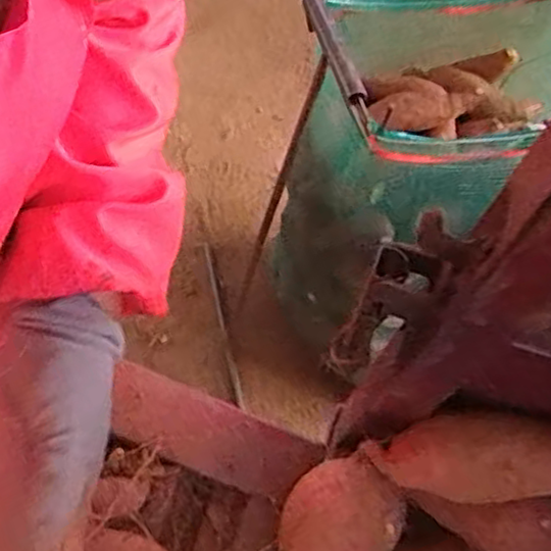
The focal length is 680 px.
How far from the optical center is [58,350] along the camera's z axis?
1.181 ft

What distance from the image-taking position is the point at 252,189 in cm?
150.4

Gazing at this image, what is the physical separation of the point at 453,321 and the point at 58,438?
0.640ft

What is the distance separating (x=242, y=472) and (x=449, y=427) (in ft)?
0.52

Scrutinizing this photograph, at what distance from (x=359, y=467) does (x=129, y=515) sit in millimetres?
158

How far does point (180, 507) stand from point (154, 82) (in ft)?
1.04

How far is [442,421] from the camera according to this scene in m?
0.46

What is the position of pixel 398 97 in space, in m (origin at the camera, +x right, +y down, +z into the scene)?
(0.149, -0.229, 0.891)

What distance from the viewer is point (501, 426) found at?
0.44m

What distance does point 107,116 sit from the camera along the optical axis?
0.36 meters

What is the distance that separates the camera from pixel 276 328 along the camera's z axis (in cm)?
127.1

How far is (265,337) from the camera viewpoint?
1285mm

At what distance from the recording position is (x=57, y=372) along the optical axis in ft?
1.16

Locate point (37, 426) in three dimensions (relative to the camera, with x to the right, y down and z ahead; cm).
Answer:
(-12.2, 7.6, 34.3)

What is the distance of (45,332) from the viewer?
1.202ft

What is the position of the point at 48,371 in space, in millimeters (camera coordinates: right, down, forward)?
(-120, 51, 352)
